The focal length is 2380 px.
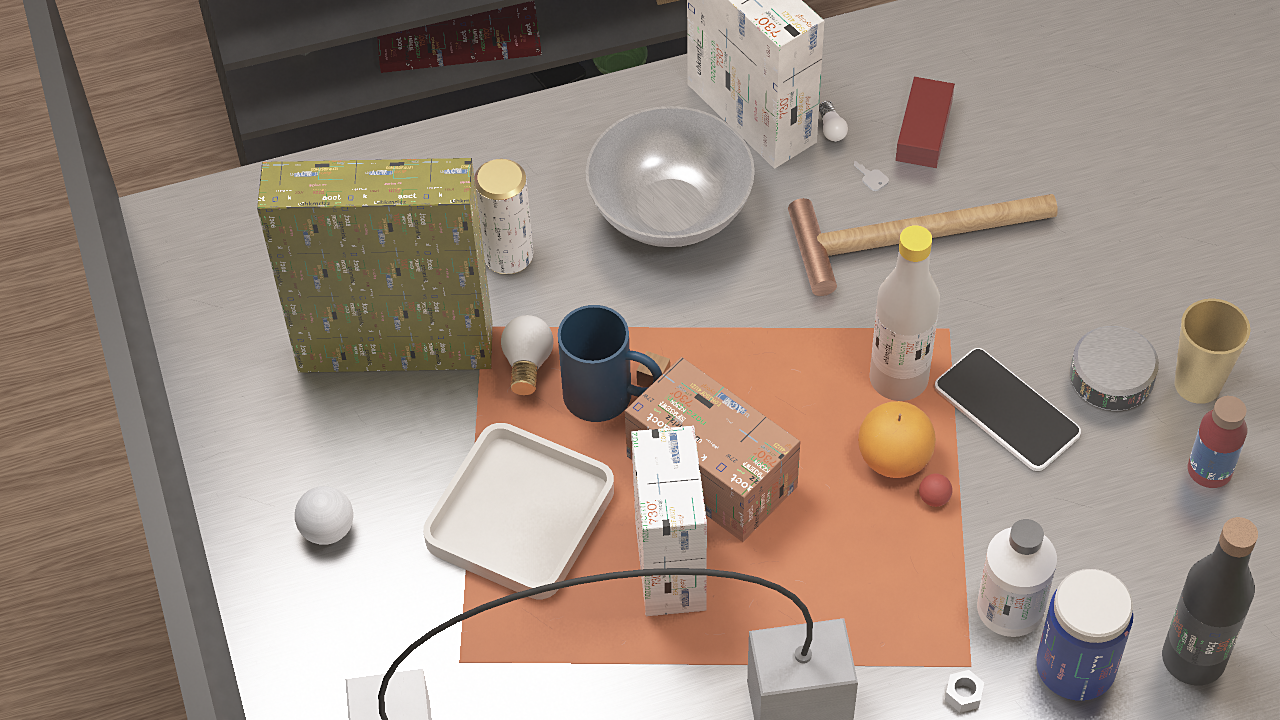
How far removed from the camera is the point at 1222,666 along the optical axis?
2.193 metres

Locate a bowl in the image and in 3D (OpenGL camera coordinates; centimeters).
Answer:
(670, 175), at (3.3, 19.9, -256.2)

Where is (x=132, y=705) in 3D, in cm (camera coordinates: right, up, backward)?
(-66.3, -45.1, -310.5)

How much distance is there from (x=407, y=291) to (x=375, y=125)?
1.363 m

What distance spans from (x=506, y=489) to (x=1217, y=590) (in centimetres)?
69.2

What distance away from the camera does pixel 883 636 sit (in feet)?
7.370

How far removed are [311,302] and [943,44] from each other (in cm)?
80.0

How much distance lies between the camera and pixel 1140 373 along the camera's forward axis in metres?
2.368

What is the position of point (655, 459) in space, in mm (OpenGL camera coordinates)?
(14, -91, -2169)

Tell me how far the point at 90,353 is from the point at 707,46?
127.4 centimetres

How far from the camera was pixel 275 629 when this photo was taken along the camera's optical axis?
7.433ft

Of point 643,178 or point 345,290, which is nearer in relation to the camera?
point 345,290

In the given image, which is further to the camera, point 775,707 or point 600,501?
point 600,501

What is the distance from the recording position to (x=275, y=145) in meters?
3.617

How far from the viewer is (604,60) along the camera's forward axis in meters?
3.691

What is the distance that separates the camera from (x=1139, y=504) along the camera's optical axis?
2.323m

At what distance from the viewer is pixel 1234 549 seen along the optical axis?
6.676 ft

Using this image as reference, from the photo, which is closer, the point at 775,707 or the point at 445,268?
the point at 775,707

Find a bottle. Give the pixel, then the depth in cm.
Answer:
[1212,607], 209.6 cm
